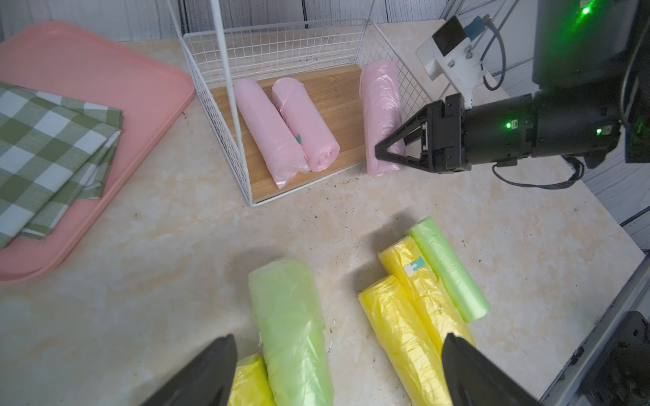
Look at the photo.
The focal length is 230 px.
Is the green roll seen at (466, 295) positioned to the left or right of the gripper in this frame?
right
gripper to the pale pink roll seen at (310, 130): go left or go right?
left
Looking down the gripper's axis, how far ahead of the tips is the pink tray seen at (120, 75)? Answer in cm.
30.2
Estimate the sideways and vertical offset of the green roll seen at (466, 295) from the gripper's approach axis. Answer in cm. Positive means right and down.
(15.8, 11.5)
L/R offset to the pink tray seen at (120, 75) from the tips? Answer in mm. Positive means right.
-294
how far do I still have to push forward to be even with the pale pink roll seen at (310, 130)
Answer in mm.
247
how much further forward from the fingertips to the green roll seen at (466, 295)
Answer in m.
0.140
